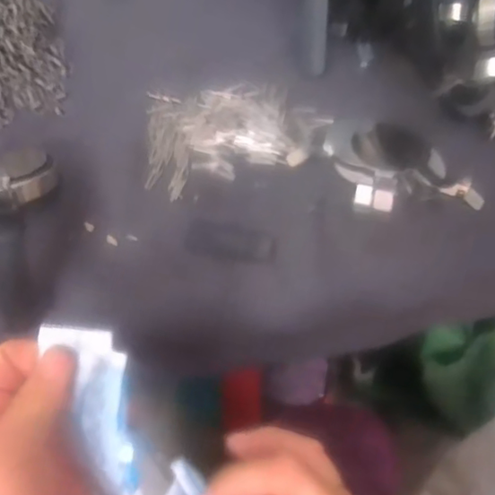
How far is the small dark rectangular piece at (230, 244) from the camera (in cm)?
41.2
